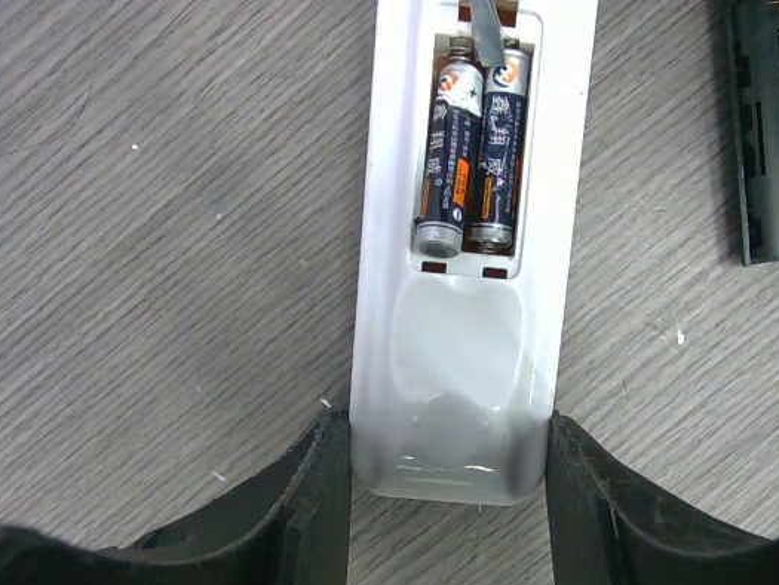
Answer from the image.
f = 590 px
[INFO] gripper tip distance to the battery near (x=456, y=110): 7.6 cm
